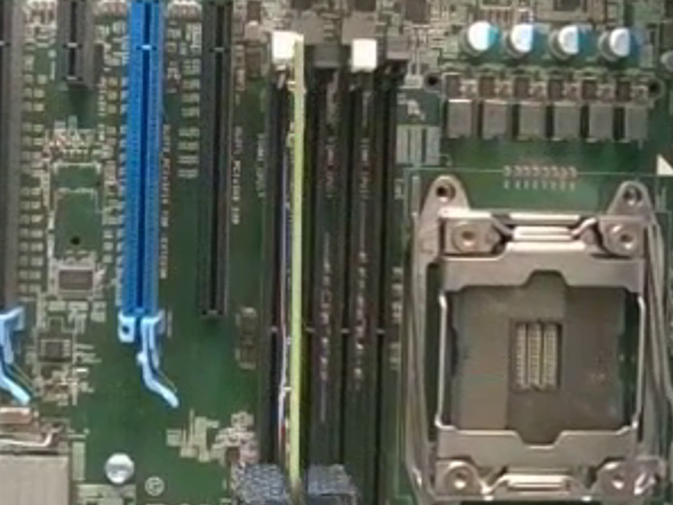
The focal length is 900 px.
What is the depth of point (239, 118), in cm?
25.8
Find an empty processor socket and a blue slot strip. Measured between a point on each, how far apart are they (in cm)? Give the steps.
Empty processor socket: at (533, 343), depth ≈ 25.9 cm
Blue slot strip: at (141, 177), depth ≈ 25.4 cm
Offset in the image plane ≈ 12.3 cm
Depth offset = 25.9 − 25.4 = 0.5 cm
Straight-line distance = √(offset in the image plane² + depth offset²) = √(12.3² + 0.5²) = 12.3 cm
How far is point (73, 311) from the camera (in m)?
0.258
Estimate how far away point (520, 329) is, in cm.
25.9
